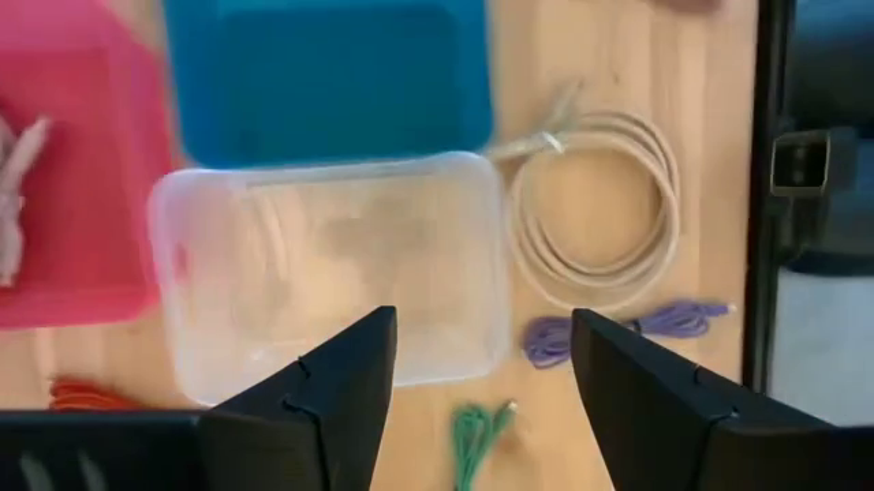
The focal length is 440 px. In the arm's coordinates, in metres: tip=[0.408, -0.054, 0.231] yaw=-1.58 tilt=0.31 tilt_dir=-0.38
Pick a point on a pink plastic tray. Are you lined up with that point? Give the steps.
Pink plastic tray: pixel (68, 205)
Spot straight below the gripper: (420, 255)
Gap right in the picture: about -0.244 m
Gap up in the picture: about 0.039 m
Picture right, in the arm's axes = (cos(yaw), sin(yaw)) = (cos(-1.58), sin(-1.58)) = (-0.009, -1.000)
Picture up, in the arm's axes = (-sin(yaw), cos(yaw)) = (1.000, -0.009)
Move = gap right * picture right + gap up * picture up = -0.244 * (-0.009, -1.000) + 0.039 * (1.000, -0.009) = (0.041, 0.244) m
New position = tip + move = (0.408, -0.054) + (0.041, 0.244) = (0.449, 0.190) m
Length of the move = sqrt(0.041^2 + 0.244^2) = 0.247 m
Lined up (within 0.02 m)? 0.247 >= 0.02, so no
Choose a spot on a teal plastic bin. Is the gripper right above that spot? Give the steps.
Teal plastic bin: pixel (328, 75)
Spot straight below the gripper: (420, 255)
Gap right in the picture: about -0.066 m
Gap up in the picture: about 0.131 m
Picture right, in the arm's axes = (cos(yaw), sin(yaw)) = (cos(-1.58), sin(-1.58)) = (-0.009, -1.000)
Picture up, in the arm's axes = (-sin(yaw), cos(yaw)) = (1.000, -0.009)
Move = gap right * picture right + gap up * picture up = -0.066 * (-0.009, -1.000) + 0.131 * (1.000, -0.009) = (0.132, 0.065) m
New position = tip + move = (0.408, -0.054) + (0.132, 0.065) = (0.540, 0.011) m
Length of the move = sqrt(0.132^2 + 0.065^2) = 0.147 m
Lined up (within 0.02 m)? 0.147 >= 0.02, so no
